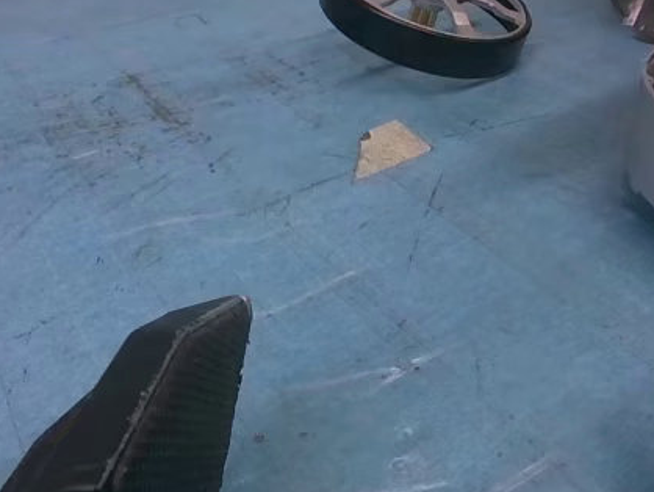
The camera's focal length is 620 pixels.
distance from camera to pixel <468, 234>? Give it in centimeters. 16.2 centimeters
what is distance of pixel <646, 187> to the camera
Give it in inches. 5.7 inches
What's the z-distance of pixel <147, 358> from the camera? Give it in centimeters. 7.8 centimeters
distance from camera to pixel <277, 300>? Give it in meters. 0.151 meters
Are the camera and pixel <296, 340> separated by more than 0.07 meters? Yep
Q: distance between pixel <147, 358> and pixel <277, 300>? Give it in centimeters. 7.4 centimeters
